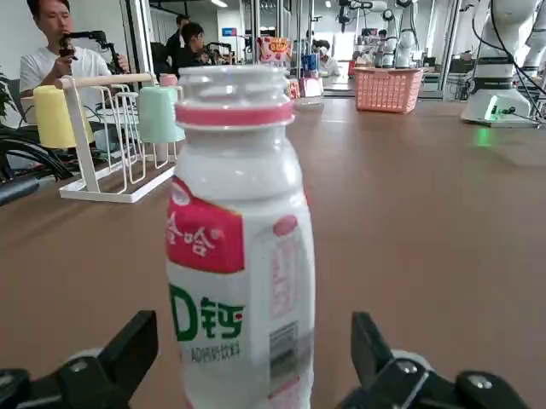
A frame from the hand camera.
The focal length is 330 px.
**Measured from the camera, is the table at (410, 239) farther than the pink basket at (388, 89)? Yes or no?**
No

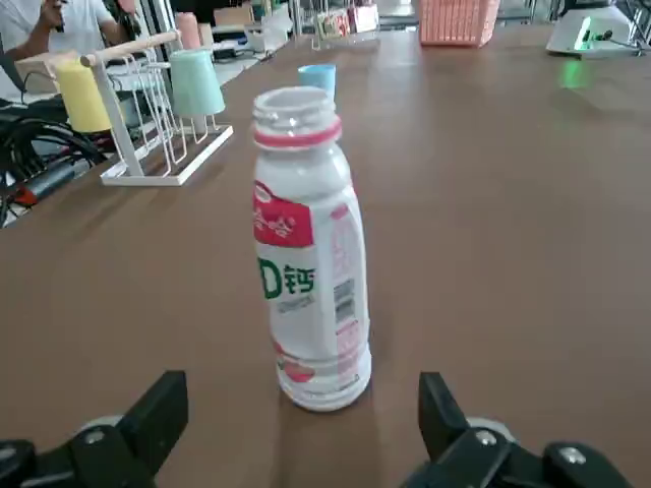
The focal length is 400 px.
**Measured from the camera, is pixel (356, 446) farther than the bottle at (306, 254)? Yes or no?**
Yes

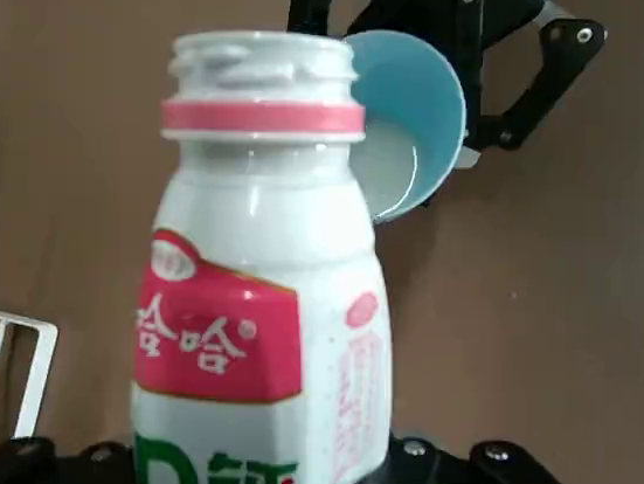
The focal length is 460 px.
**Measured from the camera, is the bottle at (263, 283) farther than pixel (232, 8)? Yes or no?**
No

